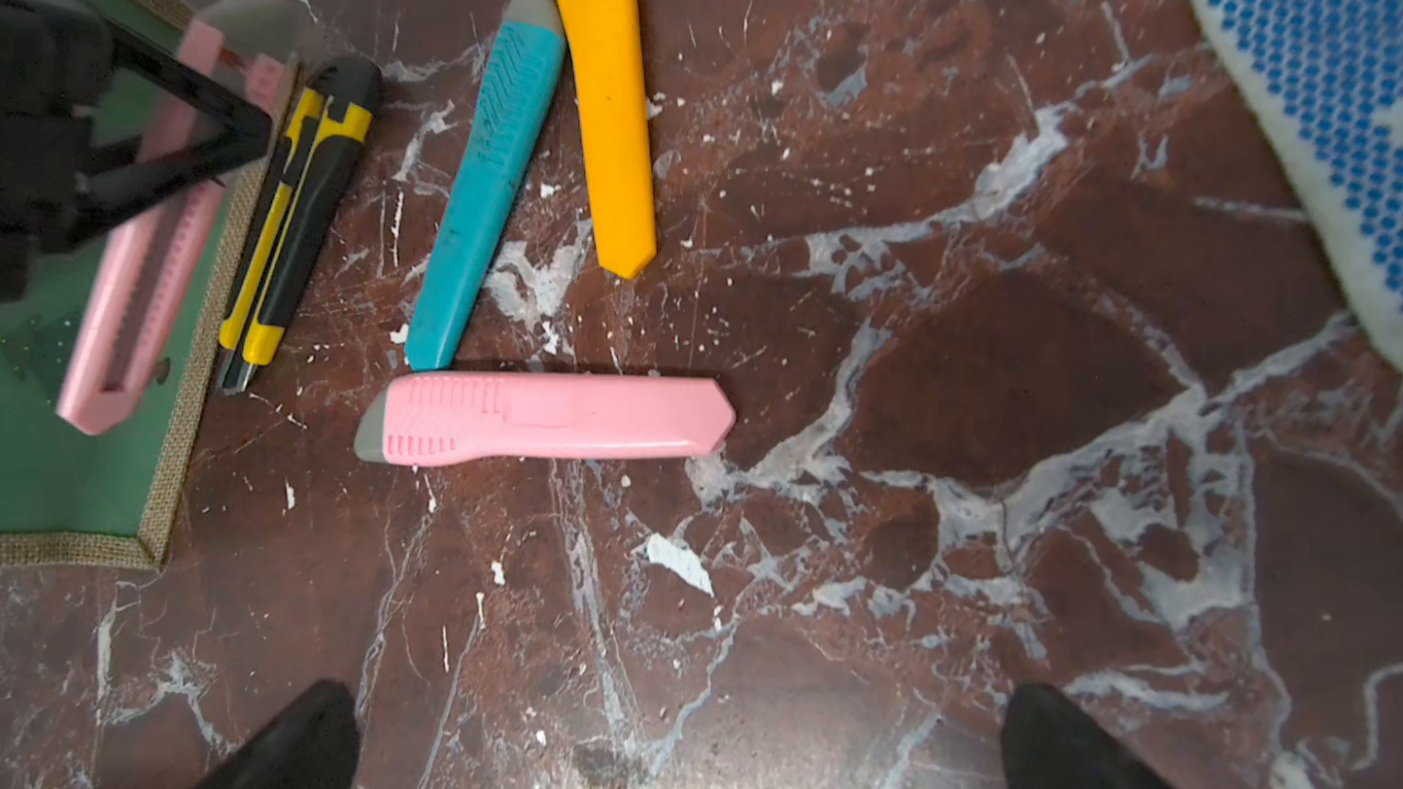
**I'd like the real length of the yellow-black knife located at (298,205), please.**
close to 15.7 centimeters

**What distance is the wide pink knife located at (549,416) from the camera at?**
About 23.9 centimeters from the camera.

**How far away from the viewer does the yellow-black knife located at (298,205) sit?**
The depth is 30.2 centimeters.

